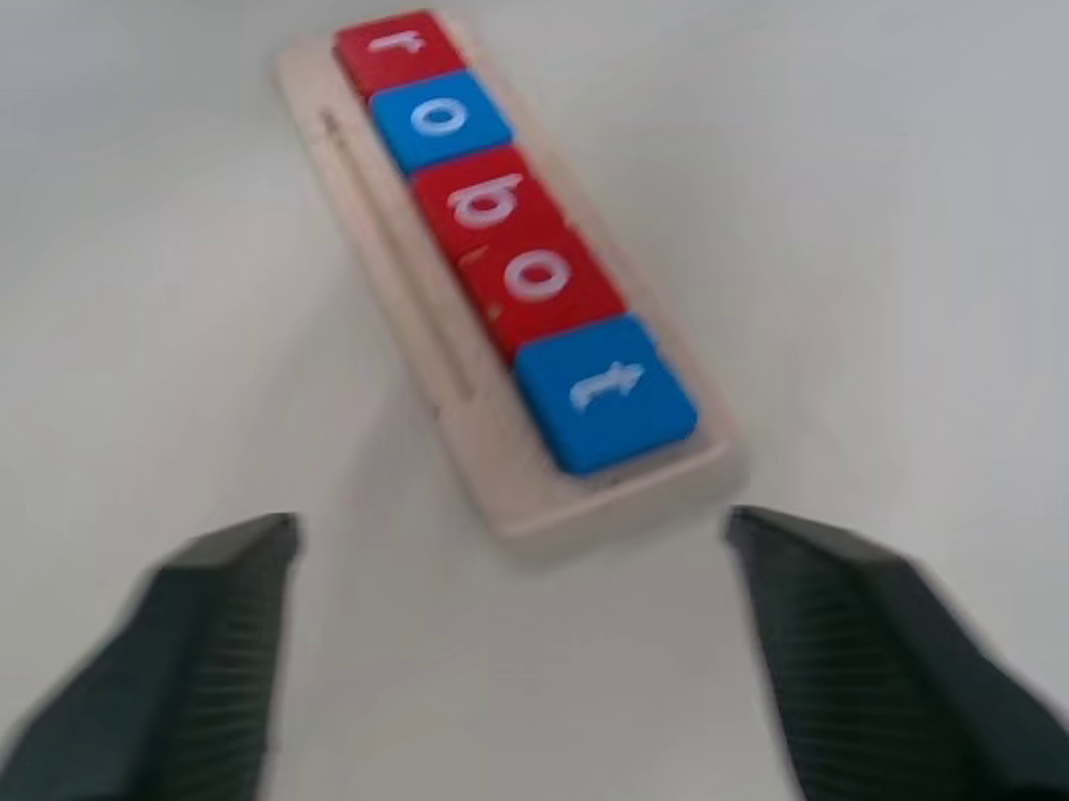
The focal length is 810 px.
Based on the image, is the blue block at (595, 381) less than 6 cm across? Yes
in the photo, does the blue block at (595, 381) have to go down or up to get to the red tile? Up
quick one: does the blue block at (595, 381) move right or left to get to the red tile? Left
